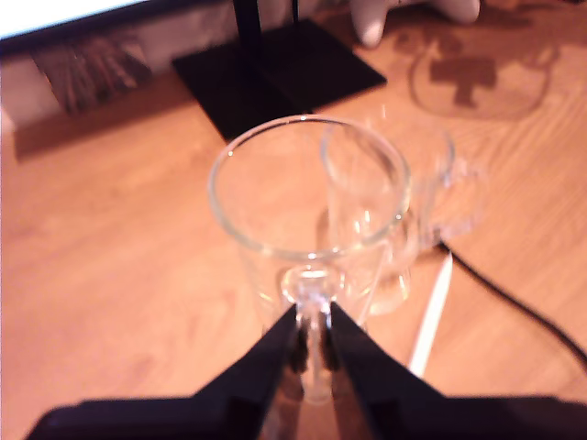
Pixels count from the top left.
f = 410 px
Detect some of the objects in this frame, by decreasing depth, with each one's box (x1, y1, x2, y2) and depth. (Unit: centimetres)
1. computer monitor: [0, 0, 386, 140]; 45.8 cm
2. white stylus pen: [409, 253, 452, 378]; 26.2 cm
3. black cable: [438, 242, 587, 372]; 24.8 cm

